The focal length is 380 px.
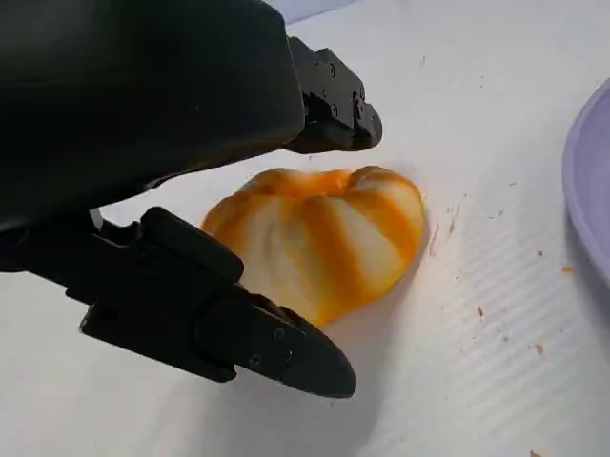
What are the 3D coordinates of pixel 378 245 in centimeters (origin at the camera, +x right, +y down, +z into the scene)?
(2.7, 0.6, 14.9)

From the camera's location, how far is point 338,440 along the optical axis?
136mm

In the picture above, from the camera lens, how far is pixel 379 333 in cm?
15.7

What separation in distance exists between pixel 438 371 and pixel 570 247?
0.073m

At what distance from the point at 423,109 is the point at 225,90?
20.7 cm

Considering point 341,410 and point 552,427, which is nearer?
point 552,427

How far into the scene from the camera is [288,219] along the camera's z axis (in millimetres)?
152

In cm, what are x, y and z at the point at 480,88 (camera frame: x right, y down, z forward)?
(10.8, -9.1, 23.7)

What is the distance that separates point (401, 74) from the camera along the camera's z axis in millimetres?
287

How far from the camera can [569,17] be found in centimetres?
24.7

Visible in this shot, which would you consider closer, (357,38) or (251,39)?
(251,39)

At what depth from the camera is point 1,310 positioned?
298 millimetres

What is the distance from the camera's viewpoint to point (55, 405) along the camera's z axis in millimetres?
206

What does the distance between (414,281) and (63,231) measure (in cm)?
13.5

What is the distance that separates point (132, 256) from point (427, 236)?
13.7 cm

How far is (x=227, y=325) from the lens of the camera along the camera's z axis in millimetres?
92

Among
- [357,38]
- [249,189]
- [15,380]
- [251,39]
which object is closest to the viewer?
[251,39]

